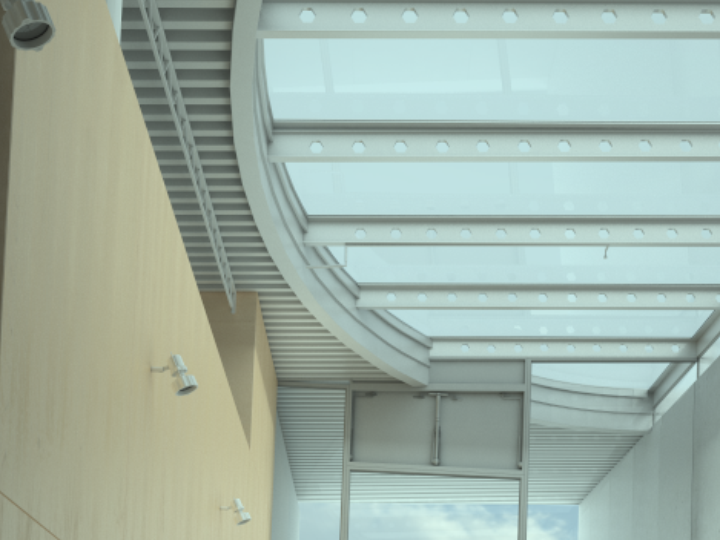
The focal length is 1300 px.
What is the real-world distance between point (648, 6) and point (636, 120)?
162 centimetres

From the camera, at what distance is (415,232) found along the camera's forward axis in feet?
39.0

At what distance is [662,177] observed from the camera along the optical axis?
1115 centimetres

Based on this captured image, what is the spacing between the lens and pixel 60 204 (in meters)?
4.62

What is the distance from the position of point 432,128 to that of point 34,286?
6356 millimetres

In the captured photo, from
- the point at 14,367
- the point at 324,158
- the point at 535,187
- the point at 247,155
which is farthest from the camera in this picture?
the point at 535,187

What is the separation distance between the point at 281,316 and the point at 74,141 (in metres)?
8.10

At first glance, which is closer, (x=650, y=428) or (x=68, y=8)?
(x=68, y=8)

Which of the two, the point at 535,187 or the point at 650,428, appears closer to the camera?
the point at 535,187

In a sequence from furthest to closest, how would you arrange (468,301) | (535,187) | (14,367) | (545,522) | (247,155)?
(545,522) → (468,301) → (535,187) → (247,155) → (14,367)

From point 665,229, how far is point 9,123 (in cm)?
868

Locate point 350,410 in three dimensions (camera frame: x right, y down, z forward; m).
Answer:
(-0.12, 1.50, 14.82)

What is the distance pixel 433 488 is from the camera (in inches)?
572

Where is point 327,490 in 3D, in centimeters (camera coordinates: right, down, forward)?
(-38, 234, 1453)

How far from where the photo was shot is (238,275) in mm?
11885

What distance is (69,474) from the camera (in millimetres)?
4618

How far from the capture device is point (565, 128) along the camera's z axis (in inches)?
406

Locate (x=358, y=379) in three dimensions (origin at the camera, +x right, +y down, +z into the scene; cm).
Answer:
(-3, 118, 1495)

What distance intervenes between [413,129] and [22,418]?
21.6 feet

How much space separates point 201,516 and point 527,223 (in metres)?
4.82

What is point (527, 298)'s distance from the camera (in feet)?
44.4

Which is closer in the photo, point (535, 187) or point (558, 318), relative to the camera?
point (535, 187)

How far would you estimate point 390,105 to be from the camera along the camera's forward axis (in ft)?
32.9
